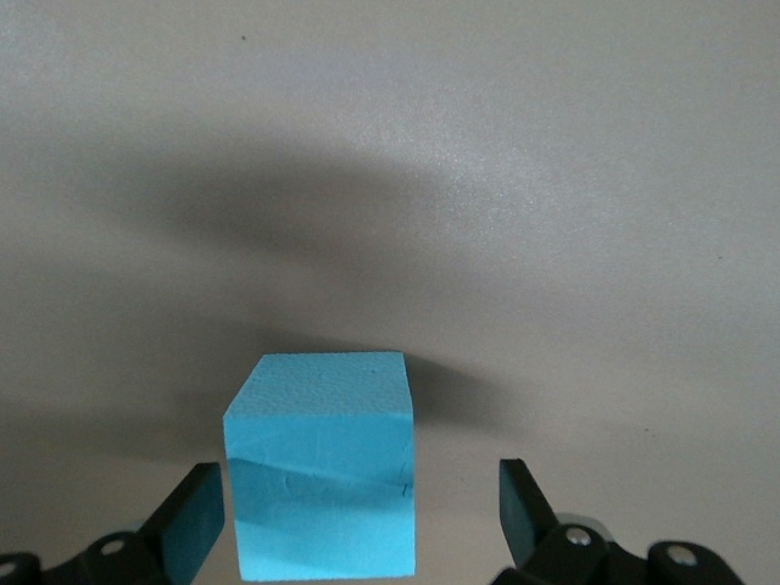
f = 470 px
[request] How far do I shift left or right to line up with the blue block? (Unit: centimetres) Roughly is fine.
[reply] left 1
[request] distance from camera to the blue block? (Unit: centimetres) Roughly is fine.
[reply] 14
